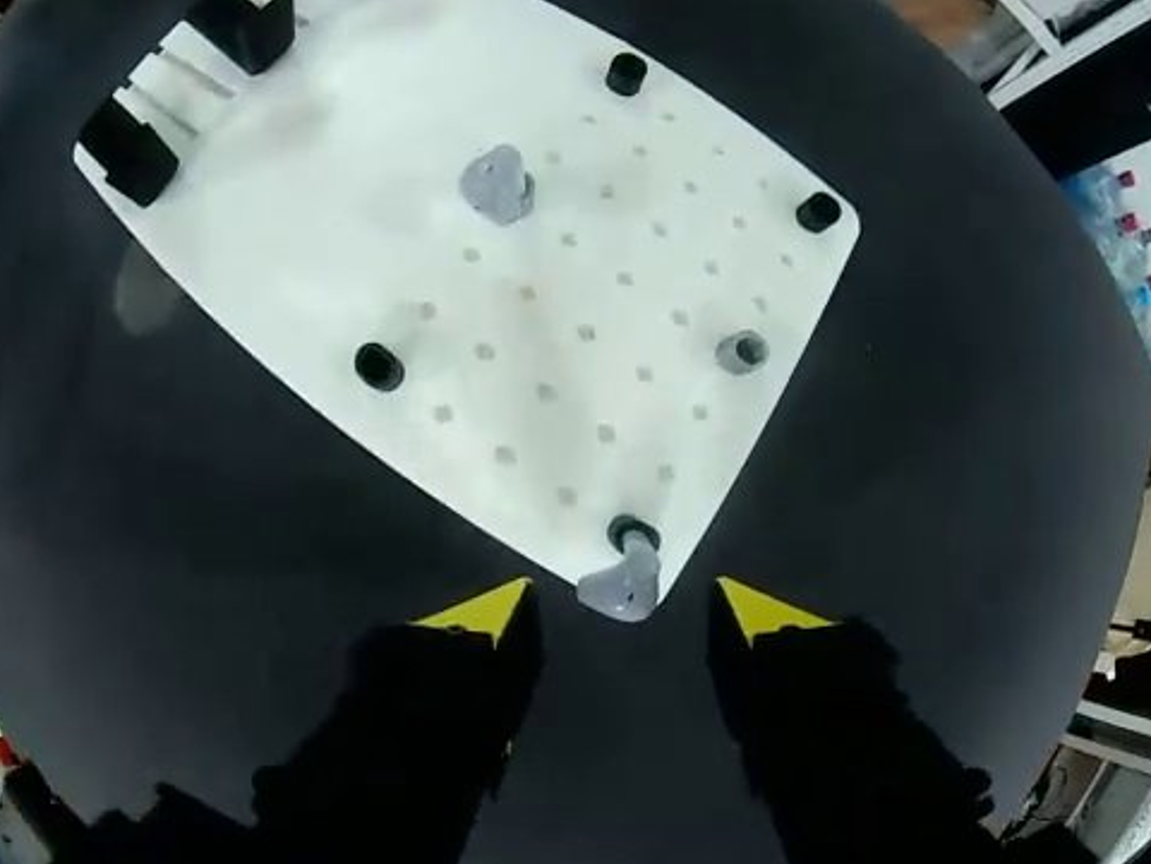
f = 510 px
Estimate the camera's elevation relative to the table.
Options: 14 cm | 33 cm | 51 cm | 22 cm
14 cm
